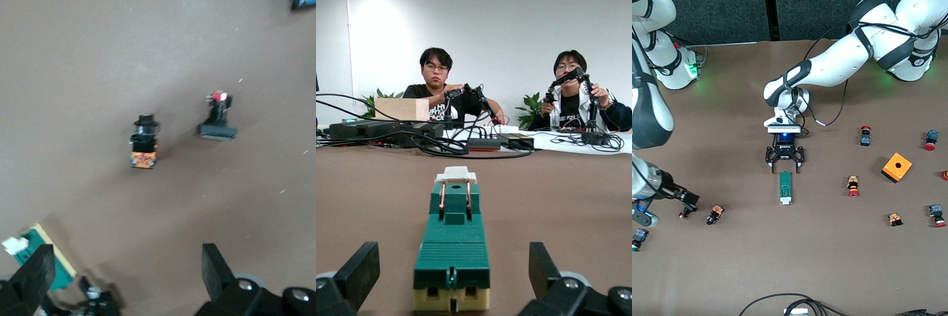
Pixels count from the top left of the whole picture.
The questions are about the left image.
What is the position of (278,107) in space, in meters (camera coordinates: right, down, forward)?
(0.169, -0.071, 0.368)

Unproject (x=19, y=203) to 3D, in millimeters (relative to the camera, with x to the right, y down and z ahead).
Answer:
(-241, 80, 427)

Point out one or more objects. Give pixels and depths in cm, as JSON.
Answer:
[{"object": "load switch", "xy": [37, 237], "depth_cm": 42.2}]

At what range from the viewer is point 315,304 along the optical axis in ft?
0.306

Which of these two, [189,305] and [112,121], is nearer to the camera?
[112,121]

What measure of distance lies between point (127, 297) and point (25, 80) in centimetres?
41.8

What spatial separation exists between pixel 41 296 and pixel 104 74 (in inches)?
11.97

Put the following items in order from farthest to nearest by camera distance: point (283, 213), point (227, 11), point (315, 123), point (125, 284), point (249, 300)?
point (125, 284) > point (283, 213) > point (315, 123) > point (227, 11) > point (249, 300)

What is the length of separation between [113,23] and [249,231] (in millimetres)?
380

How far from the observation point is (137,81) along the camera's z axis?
1.196 feet

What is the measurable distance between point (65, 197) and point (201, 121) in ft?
0.834

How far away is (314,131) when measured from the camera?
0.375 m

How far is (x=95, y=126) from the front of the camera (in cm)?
38.5

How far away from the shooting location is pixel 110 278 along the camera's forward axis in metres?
0.464

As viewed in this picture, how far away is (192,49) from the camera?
351 mm

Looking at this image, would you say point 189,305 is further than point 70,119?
Yes

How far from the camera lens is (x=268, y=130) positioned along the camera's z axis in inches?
14.85

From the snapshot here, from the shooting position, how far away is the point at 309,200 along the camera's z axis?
0.405 metres
